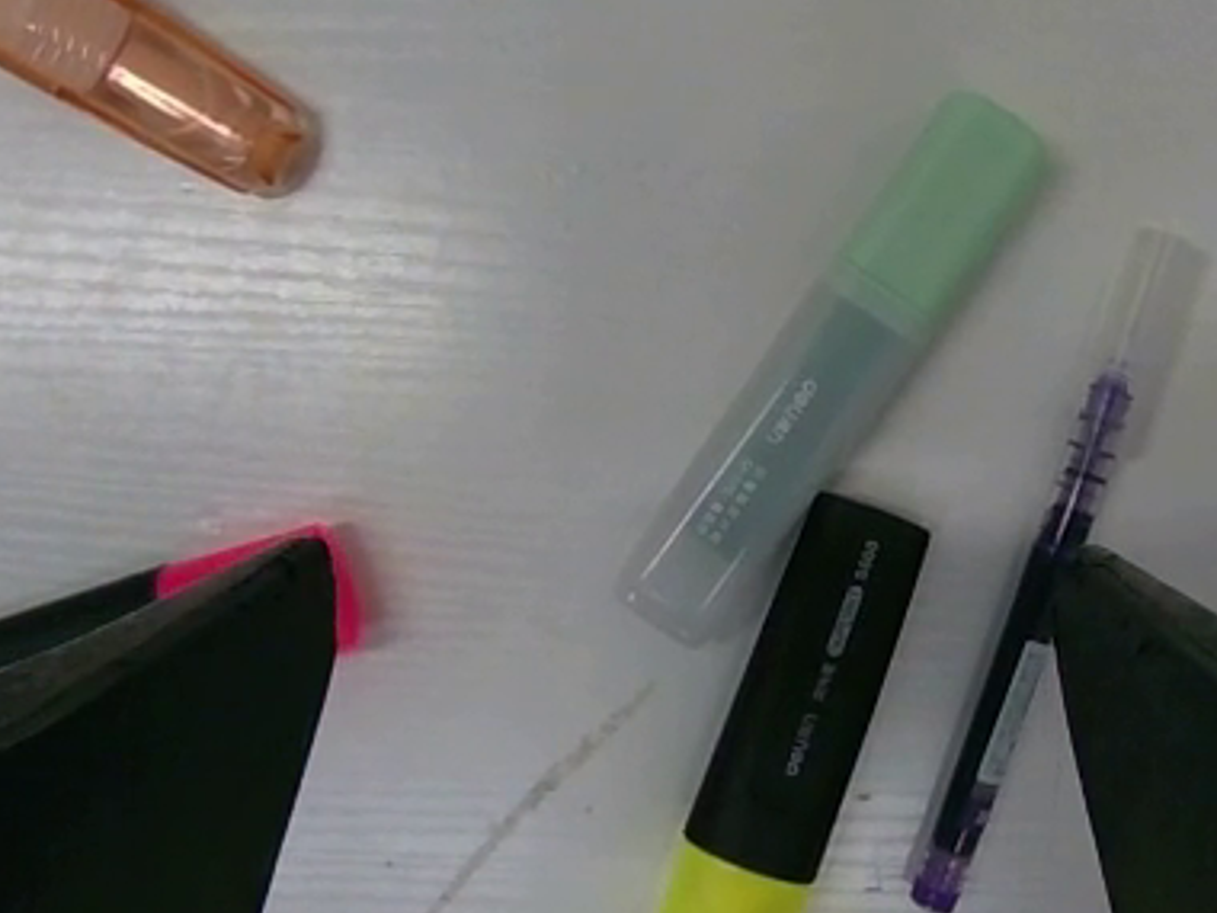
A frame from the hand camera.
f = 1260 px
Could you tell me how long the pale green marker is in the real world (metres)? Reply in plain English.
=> Based on the photo, the length of the pale green marker is estimated at 0.119 m.
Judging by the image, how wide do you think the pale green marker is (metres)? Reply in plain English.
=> The estimated width of the pale green marker is 0.024 m.
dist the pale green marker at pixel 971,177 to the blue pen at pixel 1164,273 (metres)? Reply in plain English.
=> The distance from the pale green marker at pixel 971,177 to the blue pen at pixel 1164,273 is 0.048 m.
